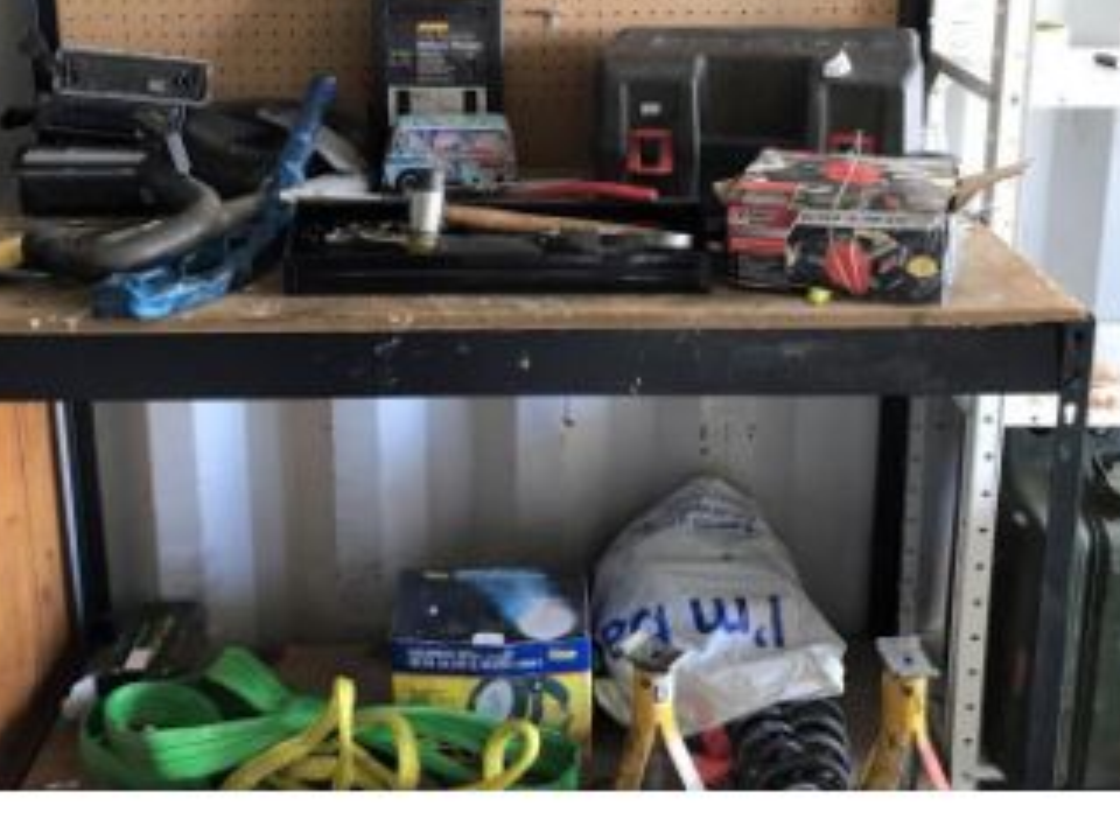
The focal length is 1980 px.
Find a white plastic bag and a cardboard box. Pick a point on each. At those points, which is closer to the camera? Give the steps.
White plastic bag: pixel (712, 610), depth ≈ 224.5 cm
Cardboard box: pixel (845, 225), depth ≈ 179.0 cm
Comparison: 179.0 < 224.5
Answer: cardboard box
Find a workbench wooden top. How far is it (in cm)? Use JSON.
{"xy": [488, 313], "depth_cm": 177.7}
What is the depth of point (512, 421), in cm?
241.6
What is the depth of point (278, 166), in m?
1.973
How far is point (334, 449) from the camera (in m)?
2.425
